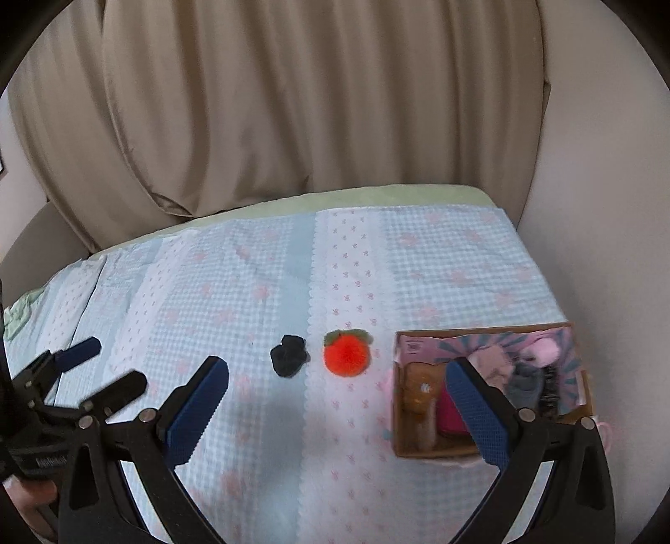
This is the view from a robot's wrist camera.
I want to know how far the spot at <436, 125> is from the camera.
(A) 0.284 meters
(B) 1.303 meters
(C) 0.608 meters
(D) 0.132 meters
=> (C) 0.608 meters
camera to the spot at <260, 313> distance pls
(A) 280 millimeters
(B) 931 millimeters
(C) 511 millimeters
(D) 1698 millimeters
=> (C) 511 millimeters
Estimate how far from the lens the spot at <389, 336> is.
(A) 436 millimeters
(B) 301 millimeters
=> (A) 436 millimeters
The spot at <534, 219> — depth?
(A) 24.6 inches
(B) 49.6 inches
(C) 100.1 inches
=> (A) 24.6 inches
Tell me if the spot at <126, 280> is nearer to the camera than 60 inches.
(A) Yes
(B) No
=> (A) Yes
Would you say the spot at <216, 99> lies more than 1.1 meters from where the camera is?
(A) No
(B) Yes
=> (A) No
